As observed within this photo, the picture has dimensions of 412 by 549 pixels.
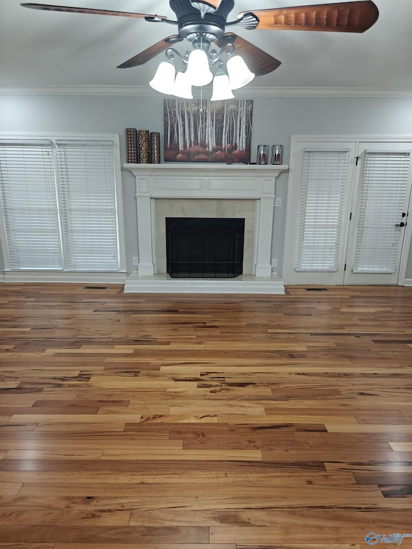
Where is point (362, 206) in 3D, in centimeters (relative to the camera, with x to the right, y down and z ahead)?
(218, -95, 458)

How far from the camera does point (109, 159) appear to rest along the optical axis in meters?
4.43

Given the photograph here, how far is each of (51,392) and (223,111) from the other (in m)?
3.81

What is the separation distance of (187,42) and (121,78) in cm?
141

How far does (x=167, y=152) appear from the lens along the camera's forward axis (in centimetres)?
439

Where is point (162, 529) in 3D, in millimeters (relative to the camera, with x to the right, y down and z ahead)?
(-178, 1044, 1340)

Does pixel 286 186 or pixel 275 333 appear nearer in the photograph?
pixel 275 333

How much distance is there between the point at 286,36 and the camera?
2.64 metres

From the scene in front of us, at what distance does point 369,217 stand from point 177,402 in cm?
388

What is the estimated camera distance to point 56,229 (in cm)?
464

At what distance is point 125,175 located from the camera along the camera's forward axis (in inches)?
176

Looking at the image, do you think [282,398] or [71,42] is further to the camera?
[71,42]

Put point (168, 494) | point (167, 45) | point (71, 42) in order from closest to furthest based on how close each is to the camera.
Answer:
point (168, 494) → point (167, 45) → point (71, 42)

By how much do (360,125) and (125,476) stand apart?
15.5ft

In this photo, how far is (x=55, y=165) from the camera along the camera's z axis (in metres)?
4.45

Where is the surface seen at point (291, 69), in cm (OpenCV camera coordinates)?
(91, -217, 346)

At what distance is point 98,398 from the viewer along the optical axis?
2.17 meters

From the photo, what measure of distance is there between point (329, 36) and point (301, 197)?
6.96 ft

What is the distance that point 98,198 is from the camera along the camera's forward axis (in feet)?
14.9

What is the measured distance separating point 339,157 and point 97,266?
3702 millimetres

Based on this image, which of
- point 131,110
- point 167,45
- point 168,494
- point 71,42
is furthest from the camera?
point 131,110

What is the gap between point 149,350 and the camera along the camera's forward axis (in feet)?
9.26

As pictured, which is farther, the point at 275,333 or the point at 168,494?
the point at 275,333
